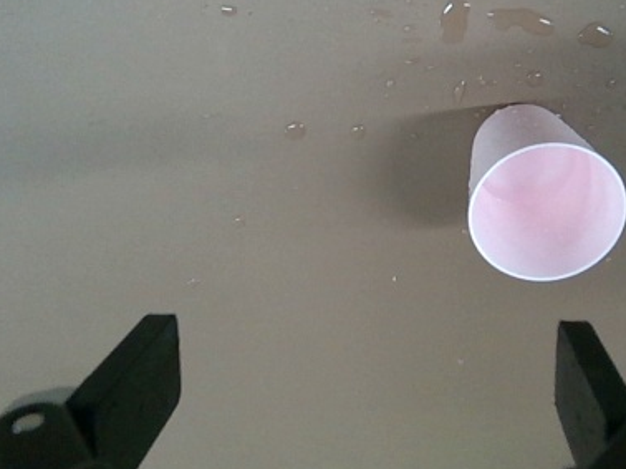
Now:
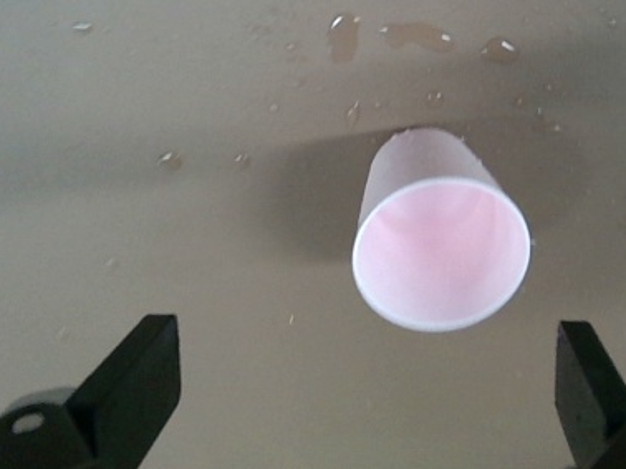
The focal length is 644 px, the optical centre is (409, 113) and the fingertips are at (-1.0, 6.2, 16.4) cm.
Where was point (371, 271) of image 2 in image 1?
[481, 227]
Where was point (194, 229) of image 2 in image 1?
[313, 192]
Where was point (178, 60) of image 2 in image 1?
[307, 40]
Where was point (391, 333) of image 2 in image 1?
[490, 292]
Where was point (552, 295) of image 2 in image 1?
out of view
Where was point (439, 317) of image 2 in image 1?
[538, 273]
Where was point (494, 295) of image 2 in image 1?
[591, 253]
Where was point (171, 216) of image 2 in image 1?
[293, 180]
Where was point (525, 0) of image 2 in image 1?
out of view
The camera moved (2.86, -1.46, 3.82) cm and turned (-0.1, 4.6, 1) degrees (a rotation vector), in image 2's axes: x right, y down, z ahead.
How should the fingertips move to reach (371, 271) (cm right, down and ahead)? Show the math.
Match in image 1: (481, 227)
Lens distortion: small
With the camera's turn undone = (481, 227) rotated by (0.1, -4.6, -1) degrees = (431, 224)
Disparity in x = 431 - 371 = 60 px
Pixels from centre = 431 - 409 = 22 px
Depth = (focal length * move right - pixels from centre * move ahead) / disparity = (644 * 2.86 - 22 * 3.82) / 60 = (1841.84 - 84.04) / 60 = 1757.8 / 60 = 29.3 cm
Right of the camera = (x - centre x) * depth / focal length = (371 - 409) * 29.3 / 644 = -1.7 cm
Down from the camera = (y - centre y) * depth / focal length = (271 - 113) * 29.3 / 644 = 7.2 cm
Offset = (right, down, depth) - fingertips = (-1.7, 7.2, 29.3) - (-1.0, 6.2, 16.4) = (-0.7, 1.0, 12.9) cm
Between the fingers? no
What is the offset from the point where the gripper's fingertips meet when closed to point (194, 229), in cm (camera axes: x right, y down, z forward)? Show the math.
Match in image 1: (313, 192)
Lens distortion: small
With the camera's turn undone = (313, 192) rotated by (0.1, -4.6, -1) degrees = (261, 194)
Disparity in x = 261 - 194 = 67 px
Pixels from centre = 261 - 409 = -148 px
Depth = (focal length * move right - pixels from centre * move ahead) / disparity = (644 * 2.86 - (-148) * 3.82) / 67 = (1841.84 - (-565.36)) / 67 = 2407.2 / 67 = 35.9 cm
Right of the camera = (x - centre x) * depth / focal length = (194 - 409) * 35.9 / 644 = -12.0 cm
Down from the camera = (y - centre y) * depth / focal length = (229 - 113) * 35.9 / 644 = 6.5 cm
Offset = (right, down, depth) - fingertips = (-12.0, 6.5, 35.9) - (-1.0, 6.2, 16.4) = (-11.0, 0.3, 19.5) cm
Between the fingers? no
